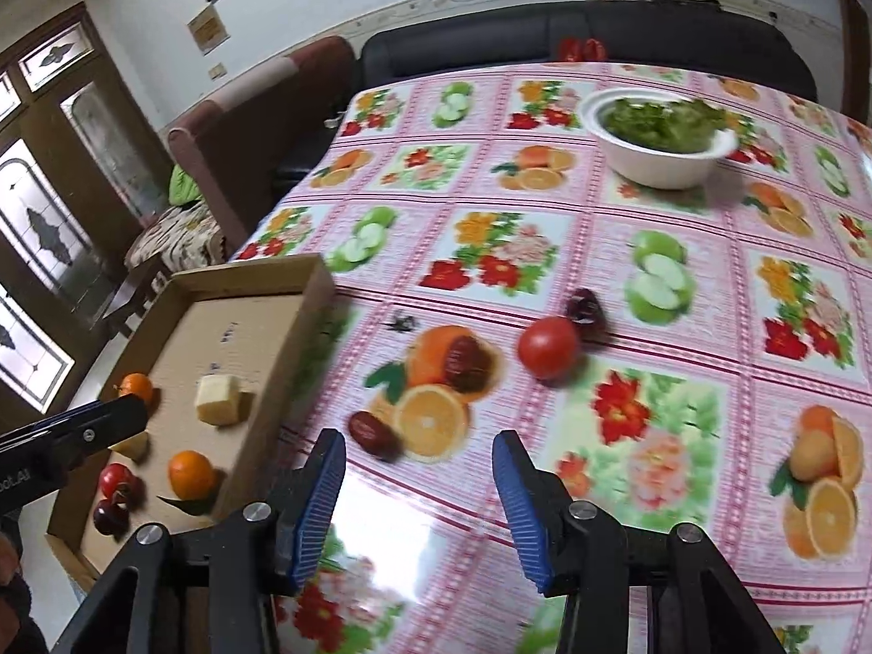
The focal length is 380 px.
Between the shallow cardboard box at (246, 320) and the tomato at (548, 348), how far is it (millimetres)? Leave out the unit.
Answer:
247
How far should the jaws open to grab the tomato at (548, 348) (millimetres)? Leave out the unit.
Answer:
34
ok so the tomato at (548, 348) and the brown armchair at (233, 139), which one is further away from the camera in this shot
Answer:
brown armchair
